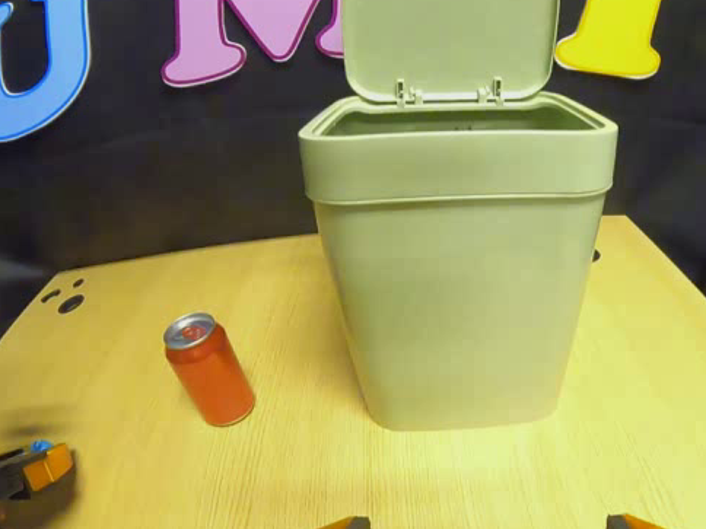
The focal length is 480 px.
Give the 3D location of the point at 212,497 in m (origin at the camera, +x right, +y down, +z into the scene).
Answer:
(-0.141, 0.223, 0.362)

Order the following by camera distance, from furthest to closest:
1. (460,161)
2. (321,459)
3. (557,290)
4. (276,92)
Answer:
(276,92)
(321,459)
(557,290)
(460,161)

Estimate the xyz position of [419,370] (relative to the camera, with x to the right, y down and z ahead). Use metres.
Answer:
(0.050, 0.093, 0.353)

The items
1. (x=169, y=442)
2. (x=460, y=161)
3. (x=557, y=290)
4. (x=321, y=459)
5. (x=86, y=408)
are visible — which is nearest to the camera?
(x=460, y=161)

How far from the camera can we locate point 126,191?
0.718m

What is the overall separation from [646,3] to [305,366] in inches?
26.75

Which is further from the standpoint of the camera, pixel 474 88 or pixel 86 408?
pixel 86 408

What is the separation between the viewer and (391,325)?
332mm

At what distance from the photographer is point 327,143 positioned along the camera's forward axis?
26.7 centimetres

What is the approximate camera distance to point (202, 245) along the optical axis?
81.7 centimetres

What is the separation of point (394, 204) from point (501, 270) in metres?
0.086

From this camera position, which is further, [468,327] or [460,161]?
[468,327]

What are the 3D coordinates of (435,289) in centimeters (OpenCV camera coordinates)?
(5.5, 1.9, 31.0)

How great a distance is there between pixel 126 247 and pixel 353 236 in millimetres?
687

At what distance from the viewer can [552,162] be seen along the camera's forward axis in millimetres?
253

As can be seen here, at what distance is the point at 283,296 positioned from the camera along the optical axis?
2.124 ft

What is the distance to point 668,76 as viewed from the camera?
0.521 m

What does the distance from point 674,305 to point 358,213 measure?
44.2cm

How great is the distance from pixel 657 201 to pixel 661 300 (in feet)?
0.946

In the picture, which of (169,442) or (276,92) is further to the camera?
(276,92)

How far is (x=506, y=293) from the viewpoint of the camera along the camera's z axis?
0.306 m

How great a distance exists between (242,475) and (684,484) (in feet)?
1.268

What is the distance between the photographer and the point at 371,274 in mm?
311
